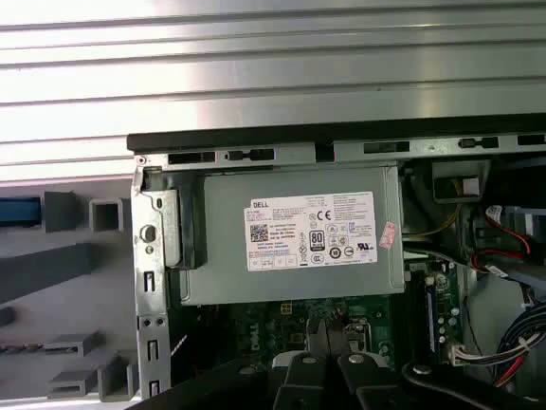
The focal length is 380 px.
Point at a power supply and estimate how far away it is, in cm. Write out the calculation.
Pixel: (294, 239)
Opposite edges: (206, 238), (388, 228)
Size in the image = √((388 − 206)² + (238 − 228)²) = 182 px
Physical size ≈ 10.8 cm
Depth = focal length × physical size ÷ size in the image = 380 × 10.8 ÷ 182 = 22.5 cm
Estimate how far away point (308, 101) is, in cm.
38.5
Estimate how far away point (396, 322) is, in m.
0.361
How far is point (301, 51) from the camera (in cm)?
38.7
